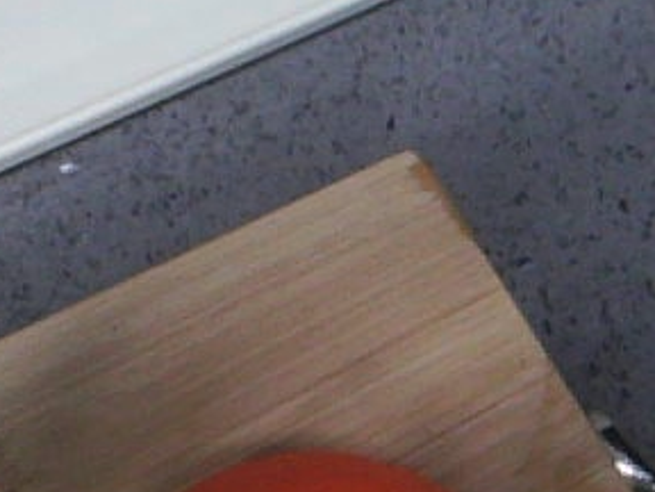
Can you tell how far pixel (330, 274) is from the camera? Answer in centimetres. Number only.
21.6
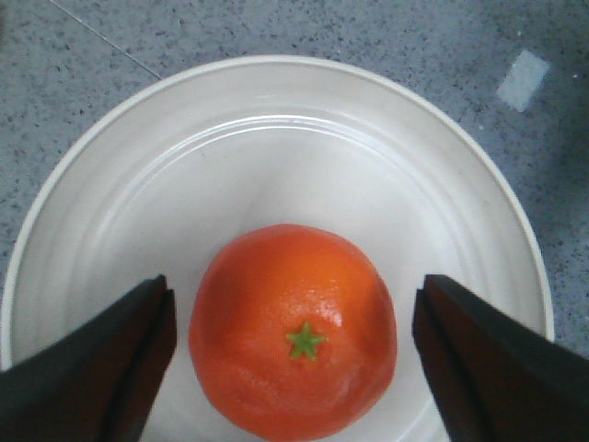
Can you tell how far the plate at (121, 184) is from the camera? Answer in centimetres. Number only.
18.5
